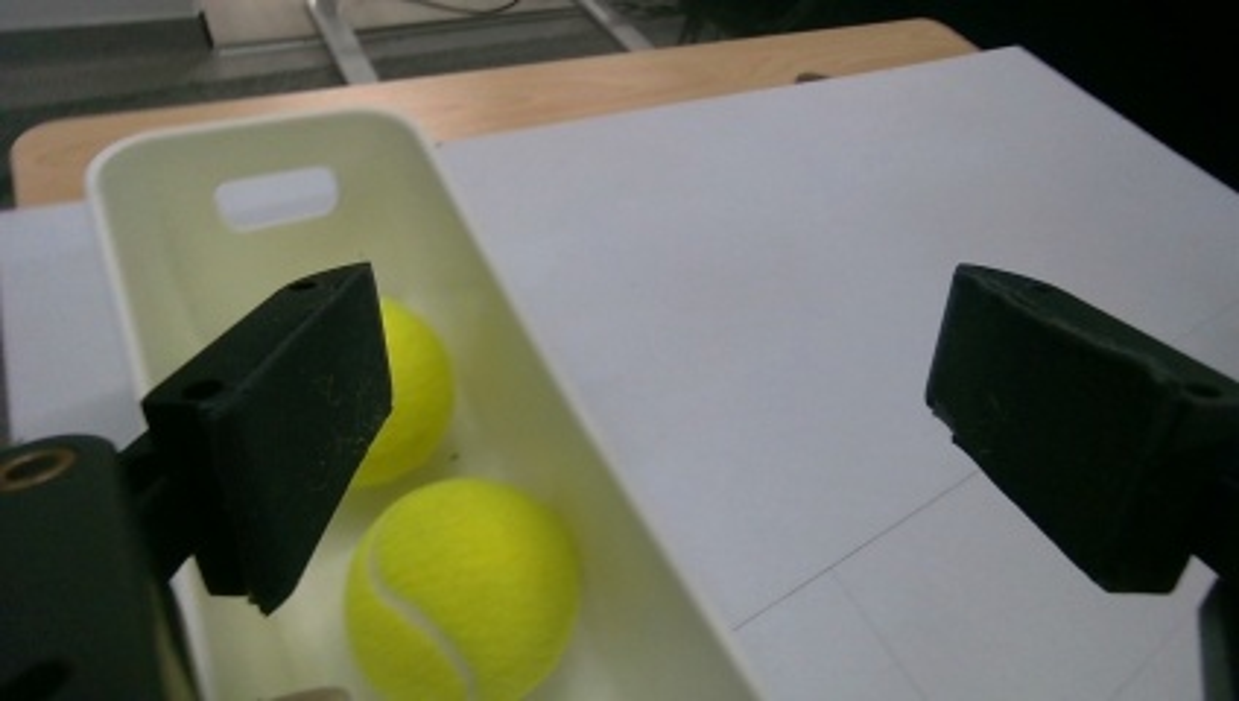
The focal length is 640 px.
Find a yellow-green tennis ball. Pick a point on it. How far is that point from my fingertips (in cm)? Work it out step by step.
Where the fingertips would meet: pixel (647, 323), depth ≈ 10.8 cm
Yellow-green tennis ball: pixel (463, 591), depth ≈ 16.6 cm
Forward = object depth - fingertip depth = 16.6 - 10.8 = 5.8 cm
Right of the fingertips ≈ -4.6 cm
Down from the fingertips ≈ 6.8 cm
Straight-line distance = sqrt(forward^2 + right^2 + down^2) = sqrt(5.8^2 + (-4.6)^2 + 6.8^2) = 10.1 cm
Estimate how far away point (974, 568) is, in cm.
26.5
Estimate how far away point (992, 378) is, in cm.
8.3
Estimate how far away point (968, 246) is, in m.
0.407
